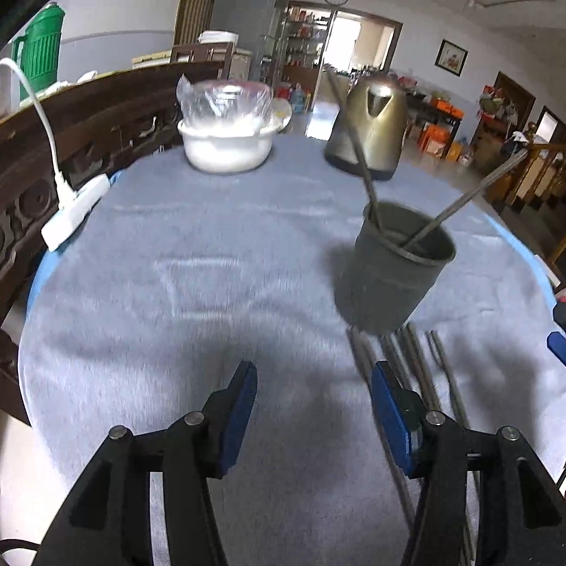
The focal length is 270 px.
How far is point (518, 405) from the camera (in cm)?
22.1
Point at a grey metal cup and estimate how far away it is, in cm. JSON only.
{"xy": [383, 281], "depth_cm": 19.8}
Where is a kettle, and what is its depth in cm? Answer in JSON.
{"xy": [376, 105], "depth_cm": 38.0}
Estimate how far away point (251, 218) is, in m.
0.330
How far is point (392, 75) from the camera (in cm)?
37.3
